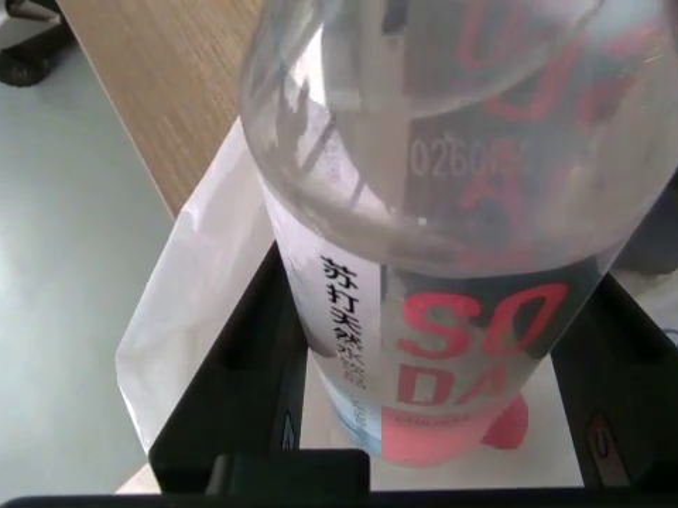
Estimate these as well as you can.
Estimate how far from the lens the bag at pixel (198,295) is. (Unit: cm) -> 13.0 cm
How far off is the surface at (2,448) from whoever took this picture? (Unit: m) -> 1.263 m
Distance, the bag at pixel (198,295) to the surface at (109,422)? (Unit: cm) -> 122.9 cm
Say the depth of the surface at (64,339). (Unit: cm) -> 127.9 cm
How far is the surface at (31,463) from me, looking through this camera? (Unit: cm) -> 122.0 cm
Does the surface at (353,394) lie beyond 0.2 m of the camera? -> Nope
